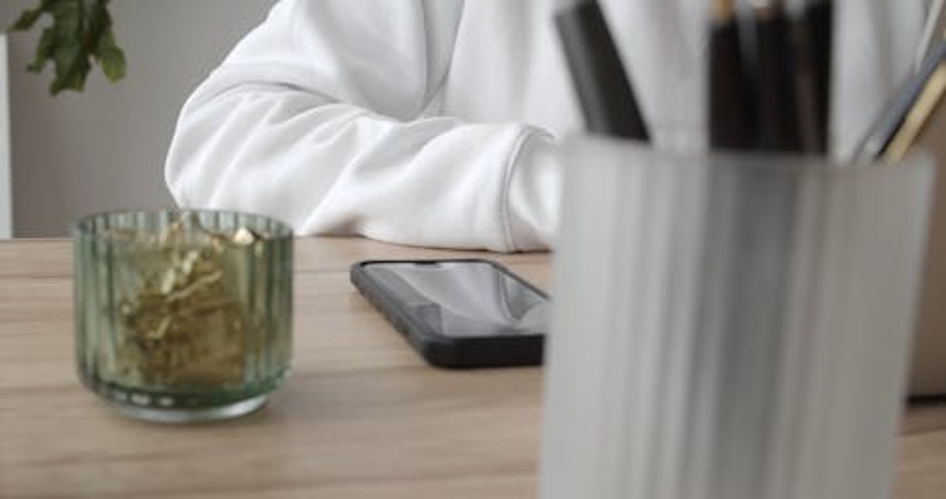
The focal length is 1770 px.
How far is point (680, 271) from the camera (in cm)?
50.8
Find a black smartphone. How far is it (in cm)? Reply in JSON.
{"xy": [458, 310], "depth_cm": 76.0}
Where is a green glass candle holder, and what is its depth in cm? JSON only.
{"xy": [184, 310], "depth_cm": 63.4}
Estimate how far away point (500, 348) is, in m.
0.719
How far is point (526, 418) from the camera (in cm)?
67.1
